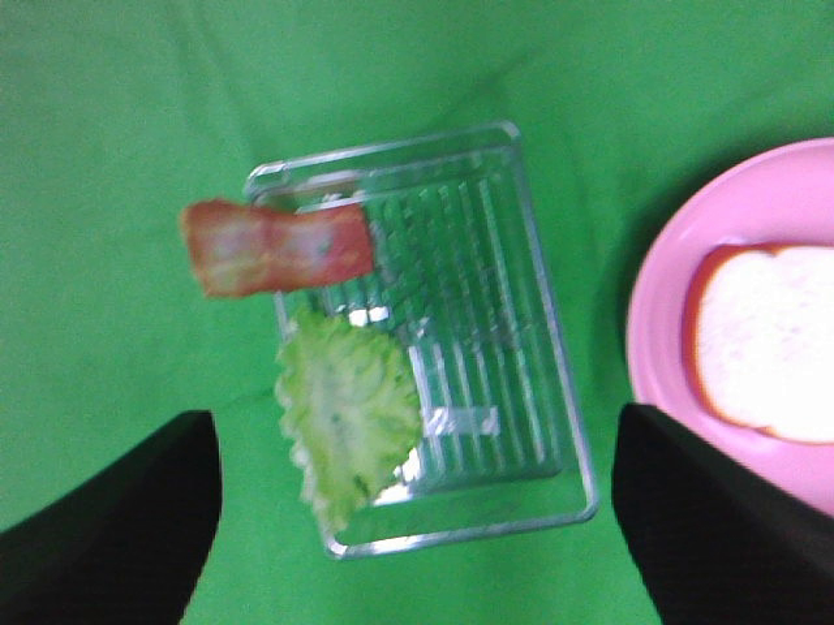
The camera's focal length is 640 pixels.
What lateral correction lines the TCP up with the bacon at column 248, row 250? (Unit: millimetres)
Close to 72 millimetres to the left.
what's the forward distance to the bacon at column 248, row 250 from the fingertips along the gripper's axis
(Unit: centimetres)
About 17.6 centimetres.
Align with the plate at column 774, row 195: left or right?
Hmm, right.
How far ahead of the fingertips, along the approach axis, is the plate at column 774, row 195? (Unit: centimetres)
22.5 centimetres ahead.
